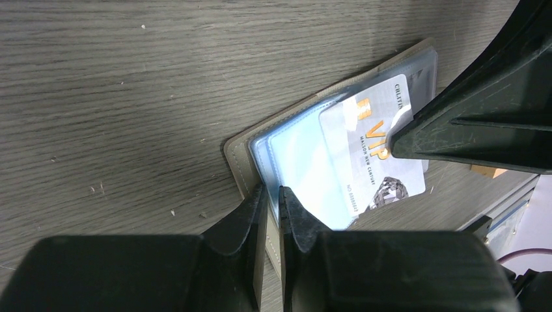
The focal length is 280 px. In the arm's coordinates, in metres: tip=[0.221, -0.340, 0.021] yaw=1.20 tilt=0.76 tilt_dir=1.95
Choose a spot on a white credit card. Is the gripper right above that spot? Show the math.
White credit card: at (380, 179)
Where the gripper would land: (264, 186)
Gap right in the picture ≈ 0.076 m
Gap up in the picture ≈ -0.008 m (measured in the arm's xy plane; from this camera angle, the point appears above the landing spot)
Picture right, in the arm's axes = (cos(yaw), sin(yaw)) = (cos(1.20), sin(1.20)) = (0.362, 0.932)
Picture up, in the arm's axes = (-sin(yaw), cos(yaw)) = (-0.932, 0.362)
Move = gap right × picture right + gap up × picture up = 0.076 × (0.362, 0.932) + (-0.008) × (-0.932, 0.362) = (0.035, 0.068) m
Goal = tip + move = (0.221, -0.340) + (0.035, 0.068) = (0.256, -0.272) m
Length of the move = √(0.035² + 0.068²) = 0.076 m
Lined up (within 0.02 m)? 0.076 ≥ 0.02, so no
